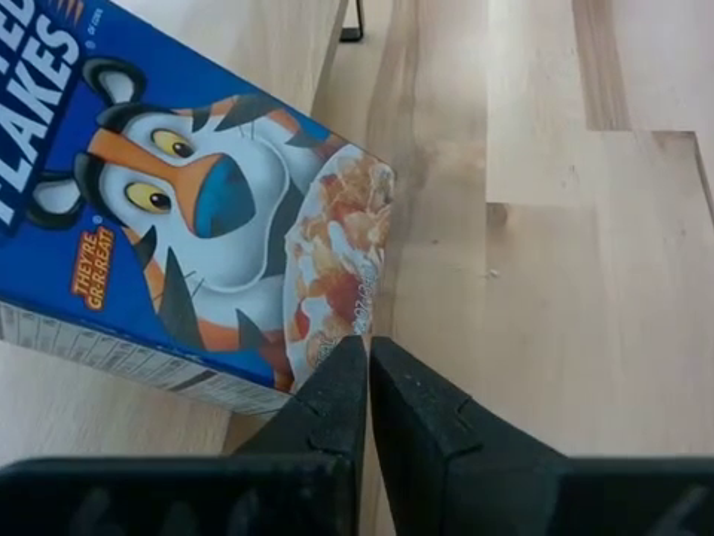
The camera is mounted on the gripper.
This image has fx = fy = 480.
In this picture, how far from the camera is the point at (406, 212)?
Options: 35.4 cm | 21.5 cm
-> 21.5 cm
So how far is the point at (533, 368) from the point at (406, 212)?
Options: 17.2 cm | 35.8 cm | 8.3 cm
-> 8.3 cm
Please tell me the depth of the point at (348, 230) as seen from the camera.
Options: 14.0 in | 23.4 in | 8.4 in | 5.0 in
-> 5.0 in
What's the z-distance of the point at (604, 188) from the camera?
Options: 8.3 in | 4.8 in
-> 8.3 in
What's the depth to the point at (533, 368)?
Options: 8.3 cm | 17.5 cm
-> 17.5 cm
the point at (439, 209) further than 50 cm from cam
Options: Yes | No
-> No
